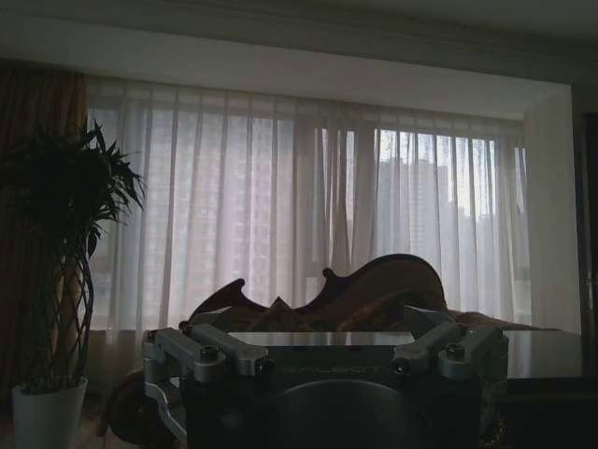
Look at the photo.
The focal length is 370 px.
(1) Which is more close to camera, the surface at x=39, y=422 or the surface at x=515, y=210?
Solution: The surface at x=39, y=422.
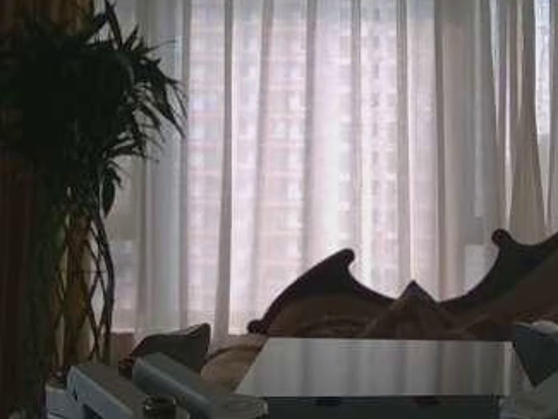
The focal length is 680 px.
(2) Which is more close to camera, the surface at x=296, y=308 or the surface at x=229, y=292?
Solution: The surface at x=296, y=308.
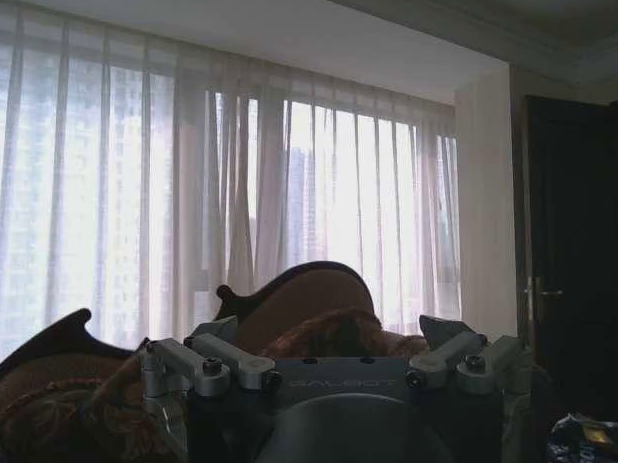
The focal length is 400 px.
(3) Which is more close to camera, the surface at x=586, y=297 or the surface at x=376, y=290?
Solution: The surface at x=586, y=297.
